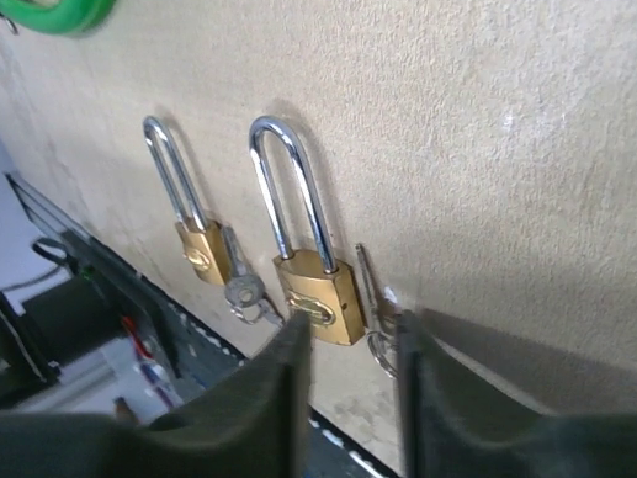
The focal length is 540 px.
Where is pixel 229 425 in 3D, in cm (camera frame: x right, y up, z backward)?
(-1.2, -2.5, -7.1)

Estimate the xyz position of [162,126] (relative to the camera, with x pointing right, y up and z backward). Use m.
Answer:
(-0.061, 0.044, -0.219)

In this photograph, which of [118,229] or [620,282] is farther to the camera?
[118,229]

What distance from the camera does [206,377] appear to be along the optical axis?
37.2cm

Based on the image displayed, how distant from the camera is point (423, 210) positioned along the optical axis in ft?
0.418

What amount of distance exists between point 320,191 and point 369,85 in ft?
0.142

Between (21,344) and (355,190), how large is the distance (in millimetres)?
345

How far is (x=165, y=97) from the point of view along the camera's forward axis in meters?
0.213

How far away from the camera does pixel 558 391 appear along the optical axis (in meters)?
0.119

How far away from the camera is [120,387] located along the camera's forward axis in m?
0.808

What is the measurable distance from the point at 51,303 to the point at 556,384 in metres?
0.395

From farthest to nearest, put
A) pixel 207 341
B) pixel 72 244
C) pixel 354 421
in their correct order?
pixel 72 244, pixel 207 341, pixel 354 421

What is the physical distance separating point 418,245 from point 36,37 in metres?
0.275

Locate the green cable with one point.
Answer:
(80,10)

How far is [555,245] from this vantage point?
102 millimetres

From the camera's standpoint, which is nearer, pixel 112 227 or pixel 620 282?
pixel 620 282

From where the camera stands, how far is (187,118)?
20.6 centimetres

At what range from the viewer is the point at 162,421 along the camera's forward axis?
0.076 m
